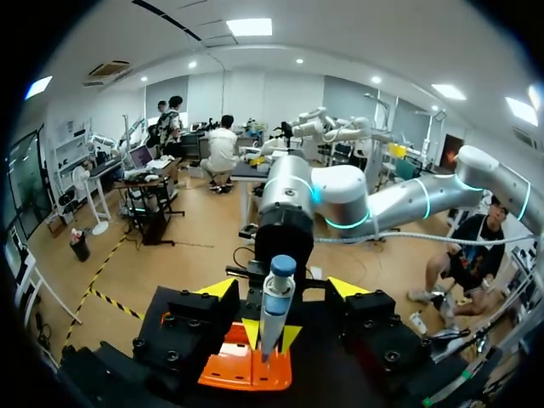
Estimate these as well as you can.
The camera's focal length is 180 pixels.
> Work out how far the spot at pixel 145,170 is from the spot at pixel 137,149. (in centimetres)
38
> What's the camera depth reading for the spot at pixel 223,181? (in centimetres)
284
> Which is farther away in this picture, the spot at pixel 145,170 or the spot at pixel 195,172?
spot at pixel 195,172
> please estimate depth for the spot at pixel 153,114
(in centimetres)
384
> Estimate the camera's range to the spot at pixel 137,149. (in centimetres)
135
> Can you tell how far the spot at pixel 427,150 is from the camera? (in centimetres)
309
